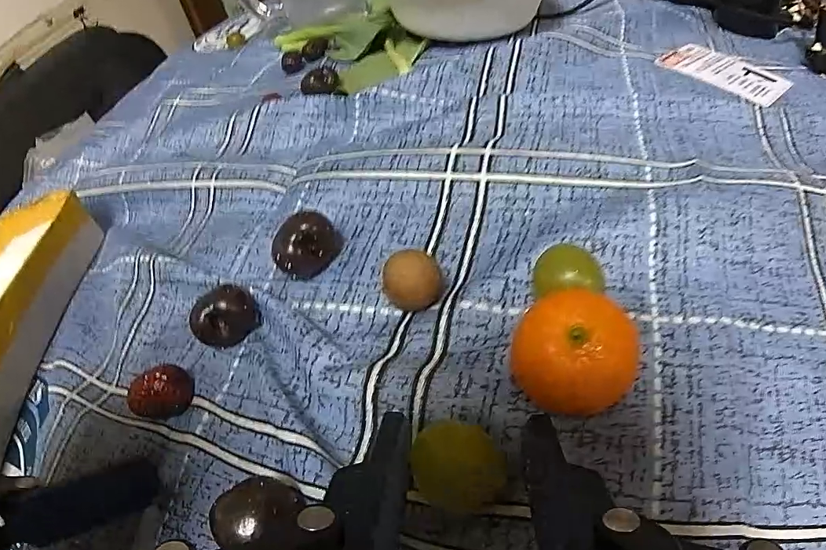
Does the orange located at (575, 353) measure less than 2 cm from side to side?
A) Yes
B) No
B)
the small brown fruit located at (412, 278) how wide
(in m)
0.022 m
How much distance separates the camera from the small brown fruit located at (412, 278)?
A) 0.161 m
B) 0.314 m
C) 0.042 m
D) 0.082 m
A)
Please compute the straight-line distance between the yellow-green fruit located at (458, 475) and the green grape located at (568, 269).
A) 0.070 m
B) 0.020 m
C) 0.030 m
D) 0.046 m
A)
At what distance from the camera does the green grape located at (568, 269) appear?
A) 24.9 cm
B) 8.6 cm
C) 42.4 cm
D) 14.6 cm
D)
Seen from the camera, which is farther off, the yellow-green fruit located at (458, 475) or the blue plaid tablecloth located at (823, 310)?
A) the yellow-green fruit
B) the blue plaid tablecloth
B)
